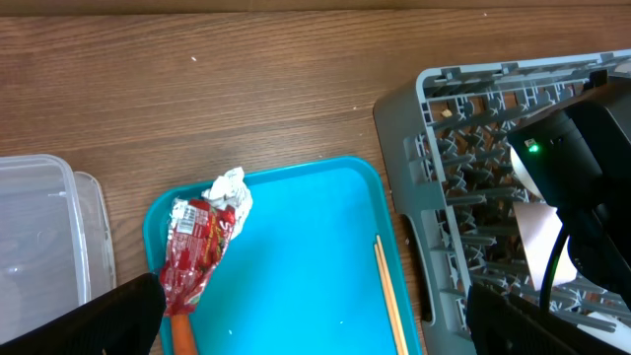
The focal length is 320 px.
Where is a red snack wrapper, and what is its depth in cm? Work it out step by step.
Location: (202, 225)
Edges: (185, 313), (206, 203)
Apparent size = sqrt((206 - 185)^2 + (313 - 203)^2) = 112 px
Actual size: about 12.3 cm
Distance = focal length * actual size / apparent size = 320 * 12.3 / 112 = 35.1 cm
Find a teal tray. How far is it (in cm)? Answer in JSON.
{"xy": [292, 301], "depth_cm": 40.5}
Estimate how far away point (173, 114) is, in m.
0.400
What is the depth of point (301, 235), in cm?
42.0
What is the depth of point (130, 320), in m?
0.079
